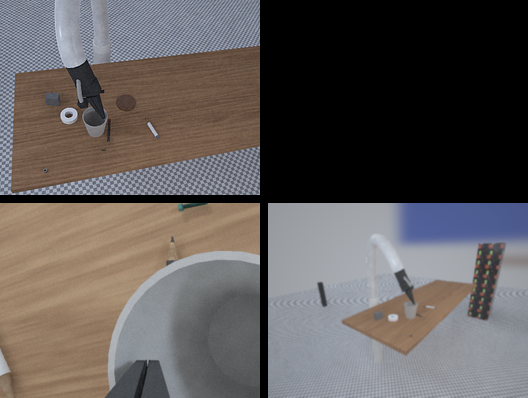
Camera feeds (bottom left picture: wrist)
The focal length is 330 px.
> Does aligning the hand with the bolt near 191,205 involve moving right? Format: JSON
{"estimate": true}
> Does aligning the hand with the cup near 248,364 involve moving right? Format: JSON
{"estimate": true}
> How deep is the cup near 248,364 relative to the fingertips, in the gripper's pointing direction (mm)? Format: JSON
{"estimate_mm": 62}
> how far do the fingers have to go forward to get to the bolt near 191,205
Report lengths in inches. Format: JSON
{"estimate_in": 3.8}
